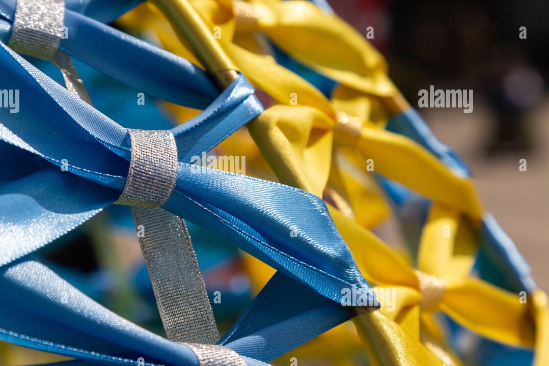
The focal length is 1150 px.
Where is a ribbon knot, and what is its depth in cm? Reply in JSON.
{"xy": [151, 168], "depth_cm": 27.8}
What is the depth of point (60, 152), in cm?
27.9
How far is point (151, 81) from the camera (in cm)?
31.9
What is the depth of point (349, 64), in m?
0.40
